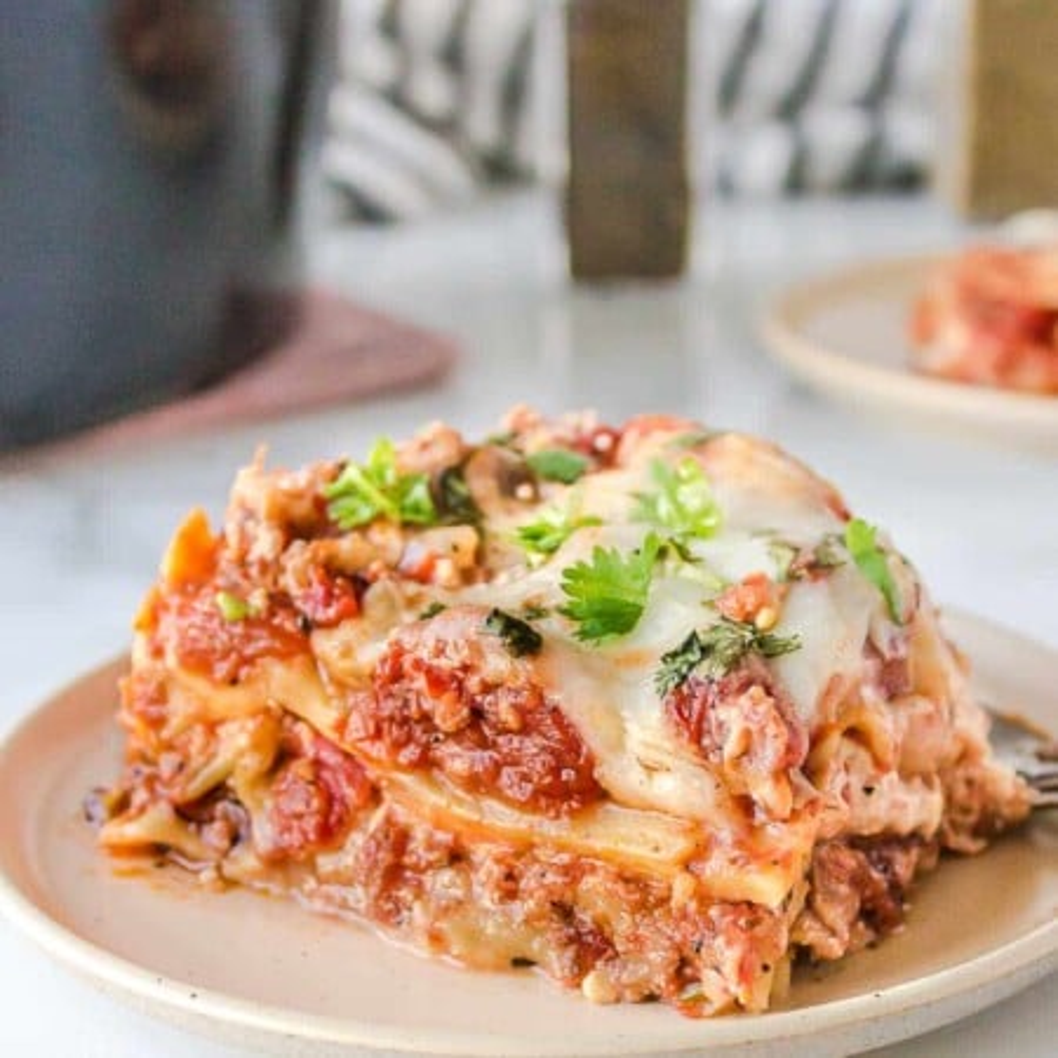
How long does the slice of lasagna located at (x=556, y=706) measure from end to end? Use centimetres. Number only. 11.4
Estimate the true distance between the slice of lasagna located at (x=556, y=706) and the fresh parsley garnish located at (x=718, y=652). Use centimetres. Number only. 2.2
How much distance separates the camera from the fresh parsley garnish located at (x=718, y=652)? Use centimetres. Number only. 41.7
